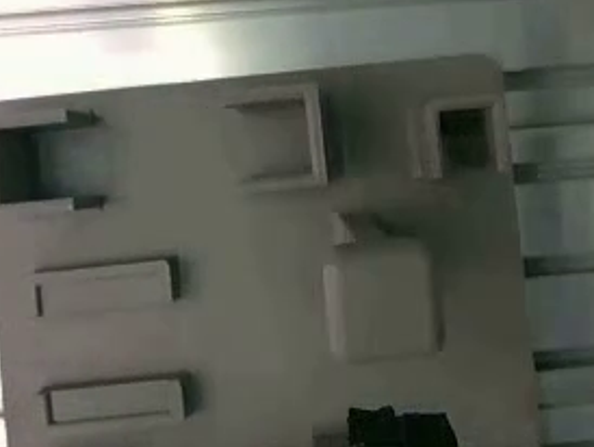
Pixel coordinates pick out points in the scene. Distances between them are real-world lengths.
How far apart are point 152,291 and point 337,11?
137mm

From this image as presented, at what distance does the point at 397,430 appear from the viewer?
0.159 m

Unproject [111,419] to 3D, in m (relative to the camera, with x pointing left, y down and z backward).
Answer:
(0.072, 0.076, -0.353)

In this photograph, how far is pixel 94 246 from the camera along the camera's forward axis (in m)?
0.359

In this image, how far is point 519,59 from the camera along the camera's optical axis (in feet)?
1.169

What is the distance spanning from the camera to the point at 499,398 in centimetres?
36.3

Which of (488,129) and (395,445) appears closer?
(395,445)

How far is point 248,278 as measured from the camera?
0.358 meters

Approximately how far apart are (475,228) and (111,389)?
160mm

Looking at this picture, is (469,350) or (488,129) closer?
(488,129)

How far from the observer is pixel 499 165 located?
318 mm

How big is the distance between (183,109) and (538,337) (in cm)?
17.7

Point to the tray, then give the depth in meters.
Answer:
[152,220], 0.358 meters

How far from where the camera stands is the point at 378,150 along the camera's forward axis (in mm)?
354

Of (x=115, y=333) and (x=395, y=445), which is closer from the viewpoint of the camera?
(x=395, y=445)

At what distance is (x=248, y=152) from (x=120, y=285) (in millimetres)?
73

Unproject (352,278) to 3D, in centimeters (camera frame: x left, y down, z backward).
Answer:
(-1.4, 1.4, -21.9)

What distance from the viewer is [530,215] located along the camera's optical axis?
1.187ft
